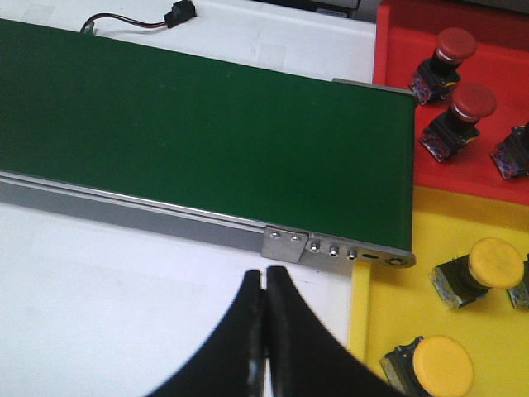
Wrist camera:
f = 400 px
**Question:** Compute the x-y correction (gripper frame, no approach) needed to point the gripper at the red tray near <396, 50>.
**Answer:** Right by 16.0 cm, then up by 5.6 cm.

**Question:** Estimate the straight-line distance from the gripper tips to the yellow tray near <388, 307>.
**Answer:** About 25.9 cm.

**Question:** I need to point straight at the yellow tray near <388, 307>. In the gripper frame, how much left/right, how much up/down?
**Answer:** Right by 10.5 cm, then down by 14.3 cm.

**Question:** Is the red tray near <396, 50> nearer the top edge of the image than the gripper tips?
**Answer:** Yes.

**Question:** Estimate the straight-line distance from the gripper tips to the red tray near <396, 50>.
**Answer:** About 44.8 cm.

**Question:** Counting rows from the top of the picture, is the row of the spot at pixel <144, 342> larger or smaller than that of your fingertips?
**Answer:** Larger.

